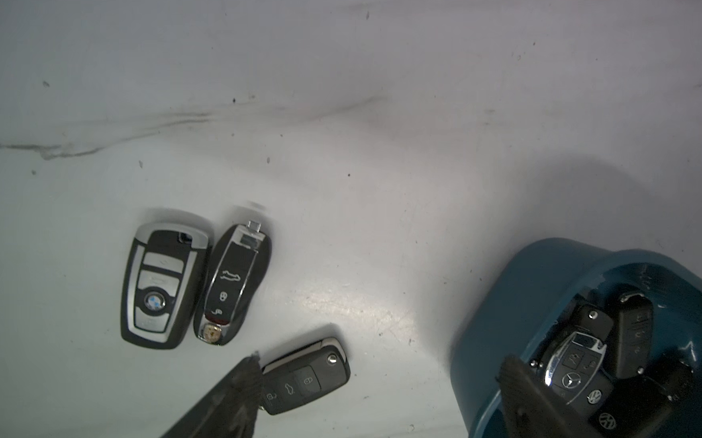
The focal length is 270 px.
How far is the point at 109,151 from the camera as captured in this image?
0.537 feet

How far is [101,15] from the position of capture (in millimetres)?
148

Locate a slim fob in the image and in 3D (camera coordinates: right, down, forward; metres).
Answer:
[234, 286], at (-0.069, 0.037, 0.166)

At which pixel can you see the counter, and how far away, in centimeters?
(351, 100), 16.3 centimeters

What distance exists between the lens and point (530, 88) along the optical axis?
6.52 inches

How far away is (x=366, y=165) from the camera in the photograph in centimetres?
17.2

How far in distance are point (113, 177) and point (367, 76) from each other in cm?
15.9

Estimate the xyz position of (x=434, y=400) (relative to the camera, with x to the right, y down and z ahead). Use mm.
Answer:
(70, 140, 219)

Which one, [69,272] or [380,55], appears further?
[69,272]

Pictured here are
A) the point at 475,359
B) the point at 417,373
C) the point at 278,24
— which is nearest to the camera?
the point at 278,24

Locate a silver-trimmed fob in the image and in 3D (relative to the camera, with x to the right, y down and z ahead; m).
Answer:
[162,286], at (-0.109, 0.037, 0.166)

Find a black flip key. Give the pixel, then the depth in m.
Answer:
(305, 376), 0.187 m

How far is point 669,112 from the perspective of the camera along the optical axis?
0.568 feet

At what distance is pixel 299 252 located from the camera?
183 mm

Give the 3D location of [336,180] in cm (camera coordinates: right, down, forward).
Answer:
(-0.9, -2.4, 17.3)

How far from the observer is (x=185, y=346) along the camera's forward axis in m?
0.194

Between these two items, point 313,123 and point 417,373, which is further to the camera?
point 417,373

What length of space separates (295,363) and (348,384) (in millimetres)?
51

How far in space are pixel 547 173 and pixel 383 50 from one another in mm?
137

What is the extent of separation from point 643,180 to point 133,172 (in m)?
0.346

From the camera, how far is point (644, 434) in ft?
0.642
